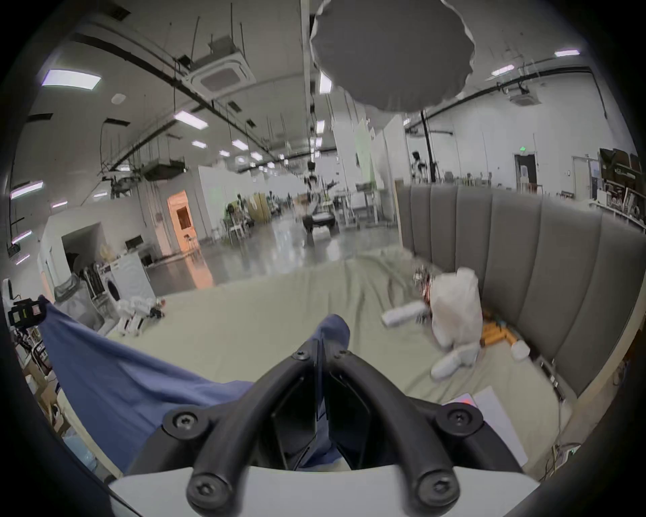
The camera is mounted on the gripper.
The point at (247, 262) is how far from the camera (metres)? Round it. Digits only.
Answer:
3.2
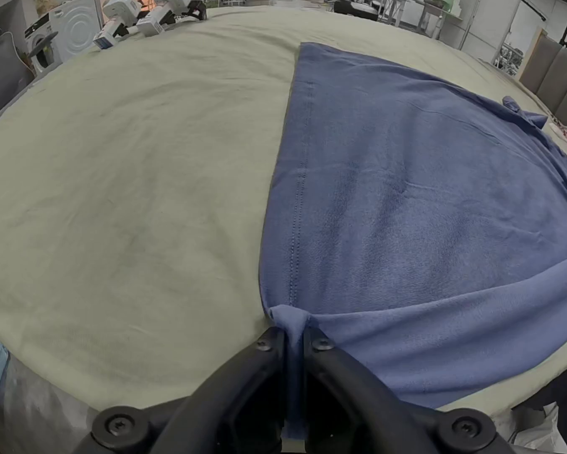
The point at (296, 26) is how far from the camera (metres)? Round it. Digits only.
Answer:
0.4
